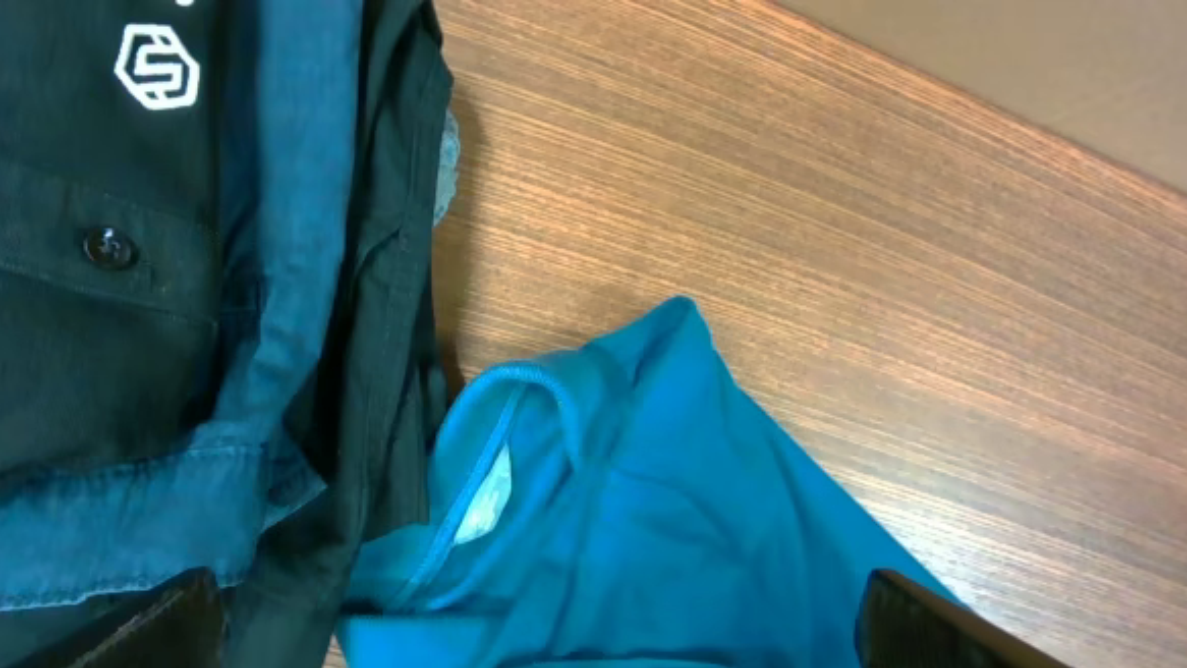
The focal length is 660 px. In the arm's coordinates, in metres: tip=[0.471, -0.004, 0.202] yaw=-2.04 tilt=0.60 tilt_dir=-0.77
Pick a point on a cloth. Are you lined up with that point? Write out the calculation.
Cloth: pixel (619, 591)
Spot straight below the gripper: (453, 498)
Error right in the picture ≈ 0.075 m
Error up in the picture ≈ -0.043 m
Picture right, in the arm's axes = (cos(yaw), sin(yaw)) = (cos(-2.04), sin(-2.04)) = (-0.452, -0.892)
Picture up, in the arm's axes = (-sin(yaw), cos(yaw)) = (0.892, -0.452)
Move = error right · picture right + error up · picture up = 0.075 · (-0.452, -0.892) + (-0.043) · (0.892, -0.452) = (-0.072, -0.047) m
Target = tip + move = (0.471, -0.004) + (-0.072, -0.047) = (0.399, -0.051) m
Length of the move = √((-0.072)² + (-0.047)²) = 0.086 m
Lined up (within 0.02 m)? 0.086 ≥ 0.02, so no
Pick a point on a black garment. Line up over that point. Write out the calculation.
Black garment: pixel (53, 308)
Spot straight below the gripper: (453, 498)
Error right in the picture ≈ -0.110 m
Error up in the picture ≈ 0.055 m
Picture right, in the arm's axes = (cos(yaw), sin(yaw)) = (cos(-2.04), sin(-2.04)) = (-0.452, -0.892)
Picture up, in the arm's axes = (-sin(yaw), cos(yaw)) = (0.892, -0.452)
Move = error right · picture right + error up · picture up = -0.110 · (-0.452, -0.892) + 0.055 · (0.892, -0.452) = (0.099, 0.073) m
Target = tip + move = (0.471, -0.004) + (0.099, 0.073) = (0.570, 0.069) m
Length of the move = √(0.099² + 0.073²) = 0.123 m
Lined up to begin with (within 0.02 m)? 0.123 ≥ 0.02, so no
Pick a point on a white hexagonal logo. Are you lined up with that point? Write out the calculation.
White hexagonal logo: pixel (159, 72)
Spot straight below the gripper: (453, 498)
Error right in the picture ≈ -0.093 m
Error up in the picture ≈ 0.126 m
Picture right, in the arm's axes = (cos(yaw), sin(yaw)) = (cos(-2.04), sin(-2.04)) = (-0.452, -0.892)
Picture up, in the arm's axes = (-sin(yaw), cos(yaw)) = (0.892, -0.452)
Move = error right · picture right + error up · picture up = -0.093 · (-0.452, -0.892) + 0.126 · (0.892, -0.452) = (0.154, 0.026) m
Target = tip + move = (0.471, -0.004) + (0.154, 0.026) = (0.625, 0.022) m
Length of the move = √(0.154² + 0.026²) = 0.156 m
Lined up (within 0.02 m)? 0.156 ≥ 0.02, so no
